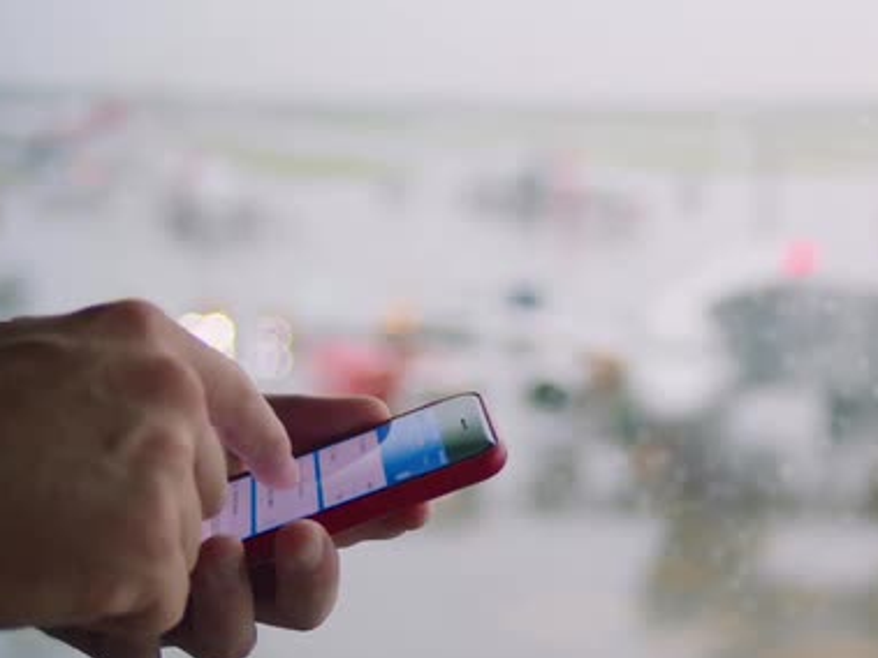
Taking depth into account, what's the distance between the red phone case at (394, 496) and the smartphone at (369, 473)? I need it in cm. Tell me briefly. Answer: 1.4 centimetres or so.
